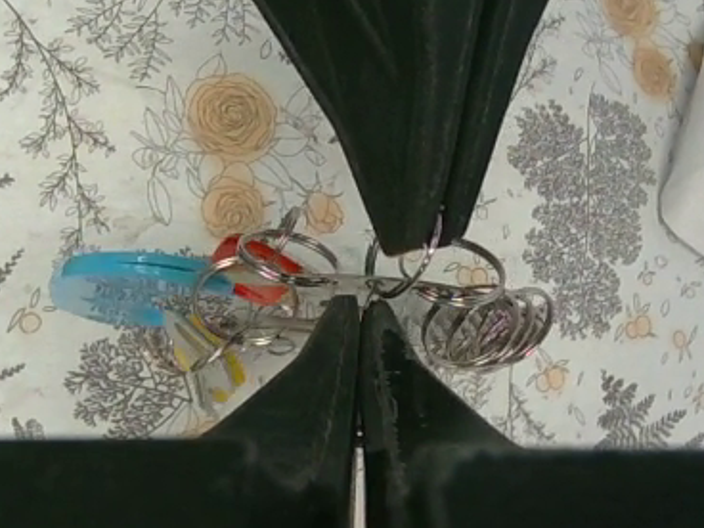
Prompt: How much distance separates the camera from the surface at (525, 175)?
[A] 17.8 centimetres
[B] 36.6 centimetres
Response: [B] 36.6 centimetres

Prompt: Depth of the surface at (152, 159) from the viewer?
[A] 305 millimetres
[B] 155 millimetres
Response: [A] 305 millimetres

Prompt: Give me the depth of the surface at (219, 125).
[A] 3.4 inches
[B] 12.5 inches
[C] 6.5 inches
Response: [B] 12.5 inches

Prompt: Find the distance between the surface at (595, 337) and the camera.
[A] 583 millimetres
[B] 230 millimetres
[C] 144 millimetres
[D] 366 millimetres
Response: [D] 366 millimetres

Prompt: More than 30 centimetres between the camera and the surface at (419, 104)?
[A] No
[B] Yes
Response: [A] No

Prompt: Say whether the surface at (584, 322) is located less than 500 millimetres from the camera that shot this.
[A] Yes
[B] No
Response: [A] Yes

